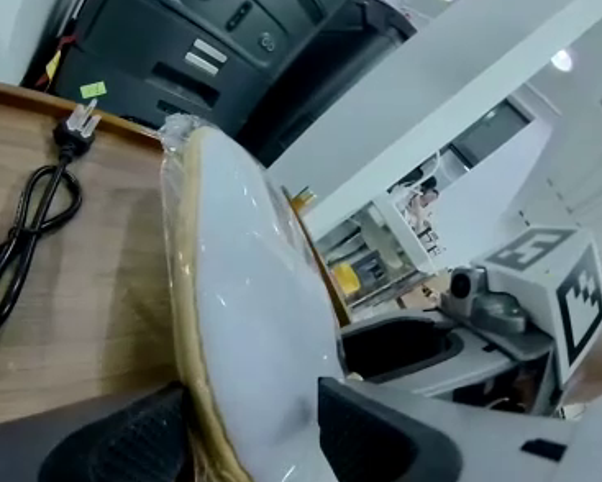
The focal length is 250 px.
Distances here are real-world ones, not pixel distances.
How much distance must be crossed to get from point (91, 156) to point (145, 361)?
6.61 inches

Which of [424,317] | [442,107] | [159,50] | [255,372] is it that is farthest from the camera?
[442,107]

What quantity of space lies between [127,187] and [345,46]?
1.062m

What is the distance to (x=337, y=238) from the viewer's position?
160.2 centimetres

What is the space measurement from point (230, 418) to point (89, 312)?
0.331ft

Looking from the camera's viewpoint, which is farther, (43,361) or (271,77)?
(271,77)

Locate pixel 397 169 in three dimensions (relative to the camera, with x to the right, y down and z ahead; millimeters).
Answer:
(292, -215, 732)

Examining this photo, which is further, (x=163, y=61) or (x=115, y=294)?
(x=163, y=61)

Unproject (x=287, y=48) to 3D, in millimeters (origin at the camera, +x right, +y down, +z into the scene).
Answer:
(-19, -558, 628)

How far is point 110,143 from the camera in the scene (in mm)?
175

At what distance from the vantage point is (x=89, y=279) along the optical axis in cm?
11.2

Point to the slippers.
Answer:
(246,295)

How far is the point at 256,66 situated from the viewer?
62.3 cm

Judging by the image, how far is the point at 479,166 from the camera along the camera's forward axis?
4.733 meters

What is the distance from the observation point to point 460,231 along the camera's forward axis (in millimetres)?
4756

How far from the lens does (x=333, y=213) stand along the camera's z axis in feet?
2.631

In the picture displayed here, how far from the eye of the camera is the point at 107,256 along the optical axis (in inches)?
5.08

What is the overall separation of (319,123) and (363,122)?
14.2cm
